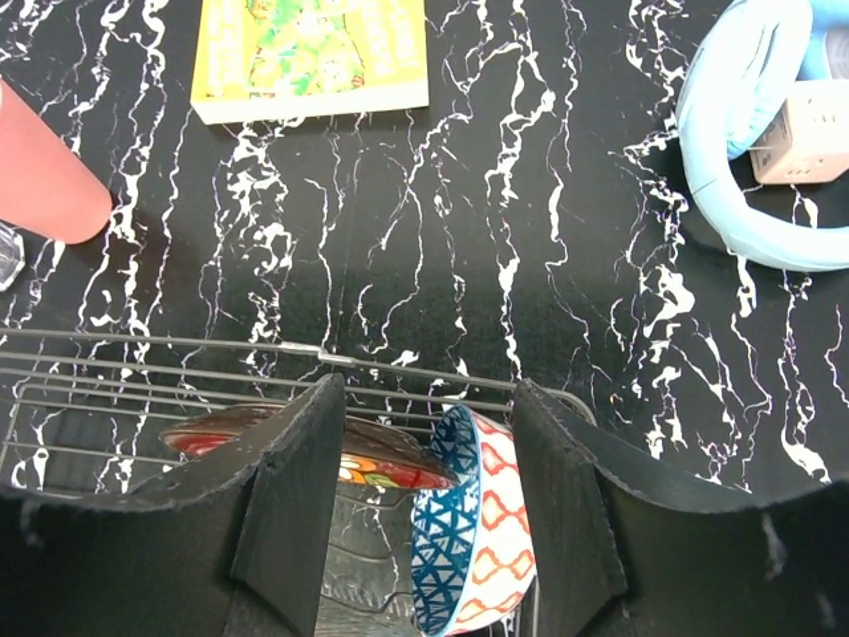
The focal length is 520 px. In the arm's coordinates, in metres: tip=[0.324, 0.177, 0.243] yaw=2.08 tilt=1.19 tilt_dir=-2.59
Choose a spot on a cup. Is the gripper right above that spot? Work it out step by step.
Cup: pixel (51, 195)
Going straight down, the gripper lands at: (455, 452)
Error right in the image ~ -0.285 m
Error up in the image ~ 0.175 m
Image right, in the arm's axes = (cos(yaw), sin(yaw)) = (cos(2.08), sin(2.08)) = (-0.487, 0.873)
Image up, in the arm's axes = (-sin(yaw), cos(yaw)) = (-0.873, -0.487)
Move = error right * image right + error up * image up = -0.285 * (-0.487, 0.873) + 0.175 * (-0.873, -0.487) = (-0.014, -0.334) m
Target = tip + move = (0.324, 0.177) + (-0.014, -0.334) = (0.310, -0.157) m
Length of the move = sqrt((-0.014)**2 + (-0.334)**2) = 0.334 m
Lined up (within 0.02 m)? 0.334 >= 0.02, so no
